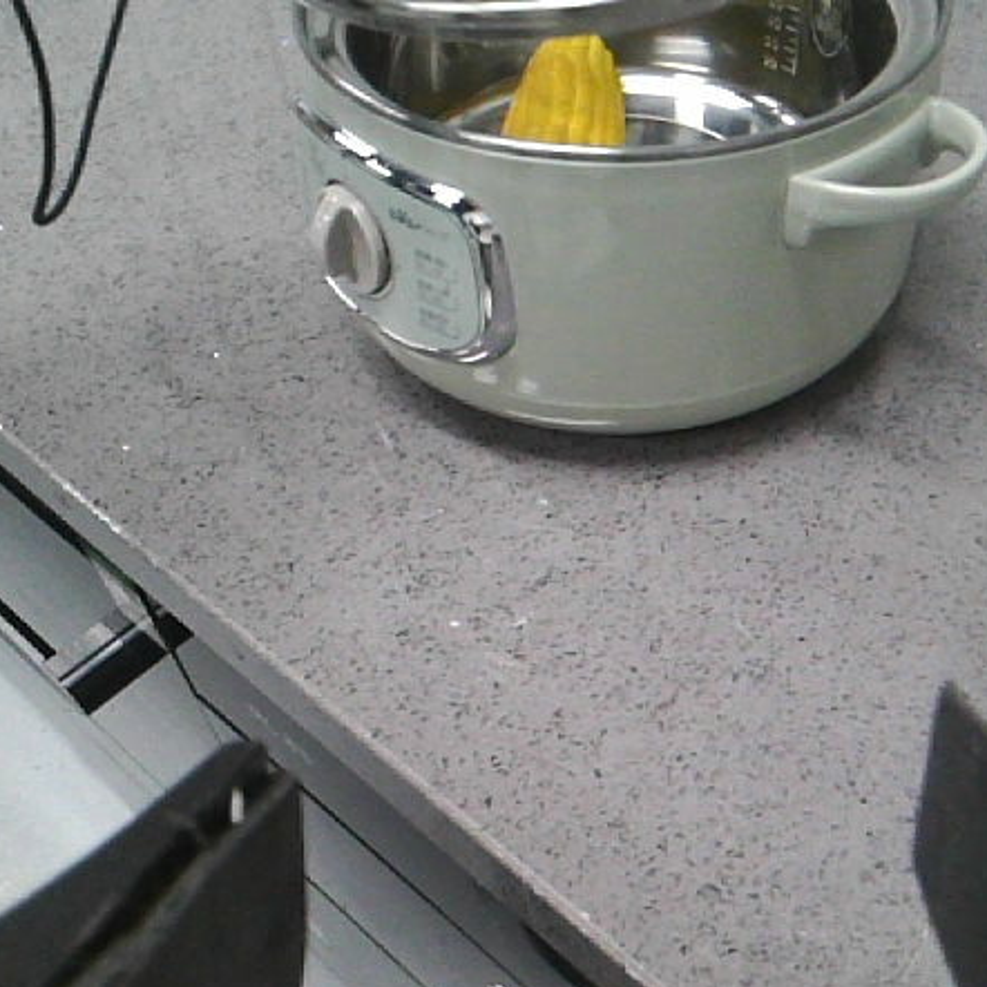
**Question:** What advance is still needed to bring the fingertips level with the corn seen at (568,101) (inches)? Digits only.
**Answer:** 14.2

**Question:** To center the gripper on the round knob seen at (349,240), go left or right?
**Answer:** left

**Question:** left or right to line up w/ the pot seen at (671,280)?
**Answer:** right

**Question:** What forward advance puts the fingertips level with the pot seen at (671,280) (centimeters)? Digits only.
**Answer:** 26.3

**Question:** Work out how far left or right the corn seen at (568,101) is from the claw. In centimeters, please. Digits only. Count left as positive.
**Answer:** +1.1

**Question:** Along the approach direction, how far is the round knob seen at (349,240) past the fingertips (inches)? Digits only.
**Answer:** 11.4

